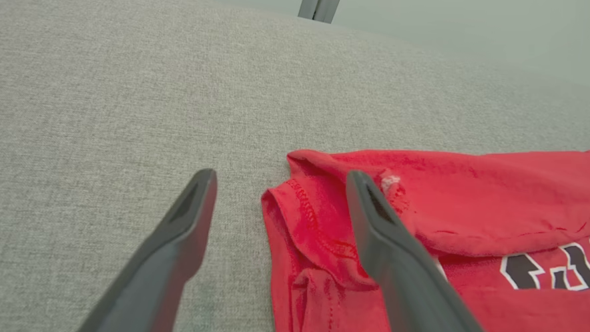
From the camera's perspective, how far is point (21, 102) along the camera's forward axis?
0.584ft

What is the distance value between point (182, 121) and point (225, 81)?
0.182 ft

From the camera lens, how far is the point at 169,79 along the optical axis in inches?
8.80

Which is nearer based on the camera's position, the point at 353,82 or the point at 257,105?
the point at 257,105

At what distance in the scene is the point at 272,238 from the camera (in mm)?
166

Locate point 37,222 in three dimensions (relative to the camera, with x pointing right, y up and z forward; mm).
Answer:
(-119, -26, 140)

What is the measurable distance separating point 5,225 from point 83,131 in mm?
64

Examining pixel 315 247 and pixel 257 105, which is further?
pixel 257 105

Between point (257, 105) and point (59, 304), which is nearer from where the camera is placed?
point (59, 304)

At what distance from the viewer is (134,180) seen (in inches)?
6.57

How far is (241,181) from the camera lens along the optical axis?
0.186m

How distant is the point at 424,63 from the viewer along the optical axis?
1.205ft

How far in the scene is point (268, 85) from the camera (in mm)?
251

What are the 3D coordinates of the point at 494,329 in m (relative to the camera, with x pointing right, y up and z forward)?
(0.102, -0.083, 0.170)

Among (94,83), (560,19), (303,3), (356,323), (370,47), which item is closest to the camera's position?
(356,323)

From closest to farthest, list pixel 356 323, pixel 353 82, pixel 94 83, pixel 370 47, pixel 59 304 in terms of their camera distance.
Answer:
pixel 59 304 < pixel 356 323 < pixel 94 83 < pixel 353 82 < pixel 370 47

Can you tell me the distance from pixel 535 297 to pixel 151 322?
208 mm

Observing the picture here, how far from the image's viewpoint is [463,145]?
0.271 meters

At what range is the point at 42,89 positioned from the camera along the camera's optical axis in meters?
0.188

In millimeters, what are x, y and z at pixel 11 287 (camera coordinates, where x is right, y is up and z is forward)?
(-116, -50, 122)

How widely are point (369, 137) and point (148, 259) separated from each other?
7.85 inches

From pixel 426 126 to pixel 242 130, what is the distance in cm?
15.5
